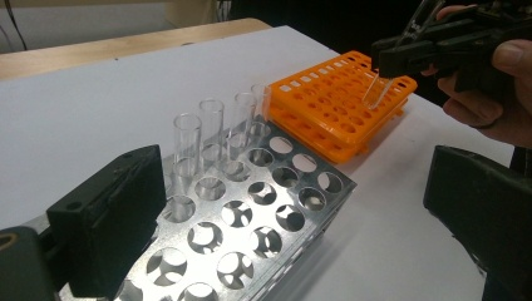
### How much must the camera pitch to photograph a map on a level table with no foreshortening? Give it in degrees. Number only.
48

